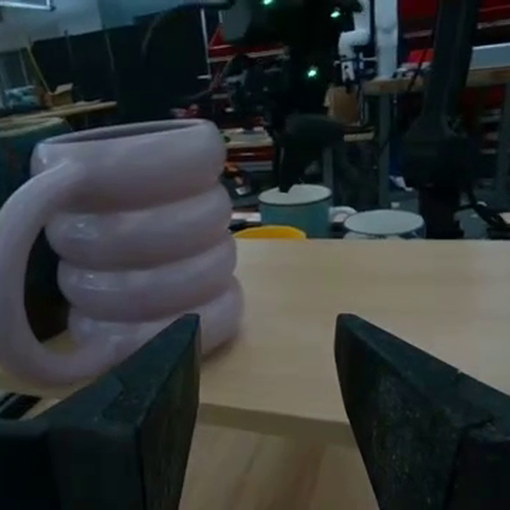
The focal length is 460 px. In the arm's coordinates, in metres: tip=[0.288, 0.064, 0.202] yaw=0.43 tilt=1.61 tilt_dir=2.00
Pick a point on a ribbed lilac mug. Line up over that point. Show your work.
Ribbed lilac mug: at (132, 233)
Going straight down, the gripper lands: below the picture
Error right in the picture ≈ -0.050 m
Error up in the picture ≈ 0.078 m
Picture right, in the arm's axes = (cos(yaw), sin(yaw)) = (cos(0.43), sin(0.43)) = (0.909, 0.417)
Picture up, in the arm's axes = (-sin(yaw), cos(yaw)) = (-0.417, 0.909)
Move = error right * picture right + error up * picture up = -0.050 * (0.909, 0.417) + 0.078 * (-0.417, 0.909) = (-0.078, 0.050) m
Target = tip + move = (0.288, 0.064) + (-0.078, 0.050) = (0.210, 0.114) m
Distance to move = sqrt((-0.078)^2 + 0.050^2) = 0.093 m
Lined up to begin with (within 0.02 m)? 0.093 >= 0.02, so no
